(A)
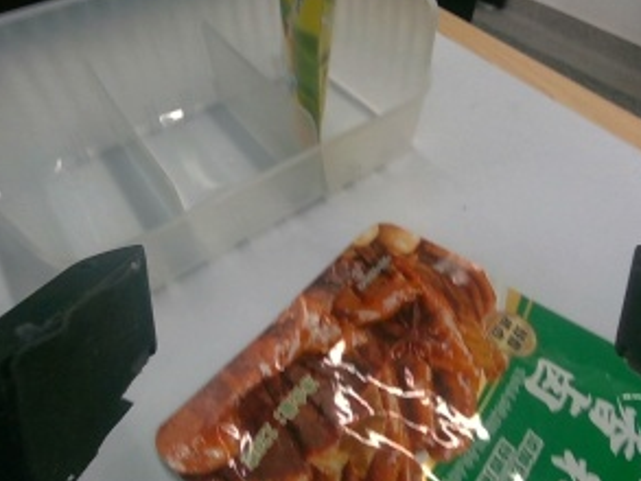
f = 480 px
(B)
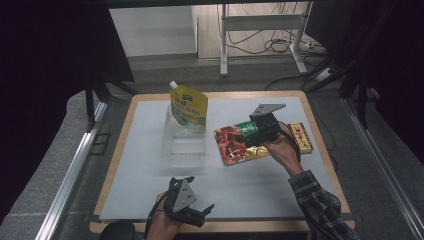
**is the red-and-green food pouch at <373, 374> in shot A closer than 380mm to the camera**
Yes.

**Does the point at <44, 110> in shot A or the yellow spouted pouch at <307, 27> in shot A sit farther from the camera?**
I think the point at <44, 110> in shot A.

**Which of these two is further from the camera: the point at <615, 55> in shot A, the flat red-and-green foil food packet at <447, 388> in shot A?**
The point at <615, 55> in shot A is the more distant one.

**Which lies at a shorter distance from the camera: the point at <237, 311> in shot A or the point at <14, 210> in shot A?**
That would be the point at <237, 311> in shot A.

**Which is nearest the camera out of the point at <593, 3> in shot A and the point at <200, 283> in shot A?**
The point at <200, 283> in shot A is the nearer one.

